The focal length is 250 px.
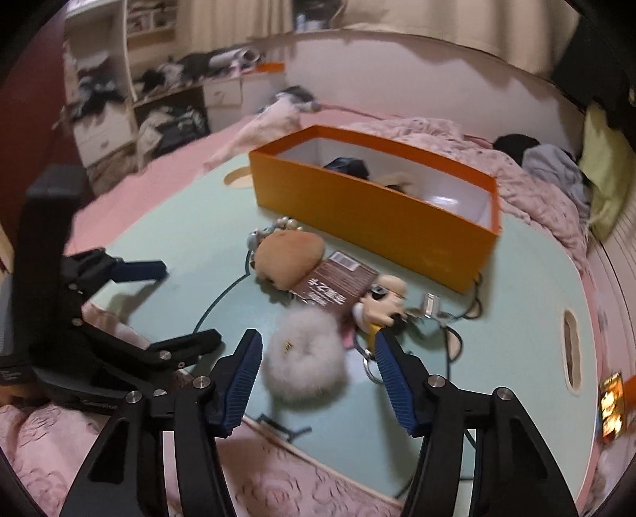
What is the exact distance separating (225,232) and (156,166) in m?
0.908

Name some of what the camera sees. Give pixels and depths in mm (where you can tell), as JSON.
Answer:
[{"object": "brown carton", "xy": [338, 284], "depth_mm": 169}, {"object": "slot handle", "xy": [571, 350]}, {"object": "orange box", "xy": [374, 203], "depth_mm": 178}, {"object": "tan plush", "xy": [288, 255], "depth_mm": 173}, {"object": "white fluffy pompom", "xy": [306, 364], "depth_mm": 125}]

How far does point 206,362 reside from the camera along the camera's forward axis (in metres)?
0.148

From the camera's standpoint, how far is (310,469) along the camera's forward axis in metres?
0.104

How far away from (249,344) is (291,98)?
1601mm

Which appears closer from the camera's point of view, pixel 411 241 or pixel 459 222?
pixel 459 222

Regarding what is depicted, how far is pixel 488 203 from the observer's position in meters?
0.213

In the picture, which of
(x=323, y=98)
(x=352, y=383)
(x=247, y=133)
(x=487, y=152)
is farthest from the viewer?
(x=323, y=98)

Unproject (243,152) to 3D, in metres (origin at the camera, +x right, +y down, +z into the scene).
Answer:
(-0.148, -0.236, 0.436)

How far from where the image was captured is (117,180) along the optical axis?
1.307m

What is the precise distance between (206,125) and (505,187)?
5.891 feet

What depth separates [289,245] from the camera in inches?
6.99

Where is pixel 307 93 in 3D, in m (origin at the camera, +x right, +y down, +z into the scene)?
(-0.067, -1.125, 1.265)

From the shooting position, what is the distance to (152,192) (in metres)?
0.633

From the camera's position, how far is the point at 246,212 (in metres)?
0.264

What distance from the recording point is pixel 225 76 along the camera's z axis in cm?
110.4

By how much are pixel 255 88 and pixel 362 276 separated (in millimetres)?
1545

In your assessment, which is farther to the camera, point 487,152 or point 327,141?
point 487,152
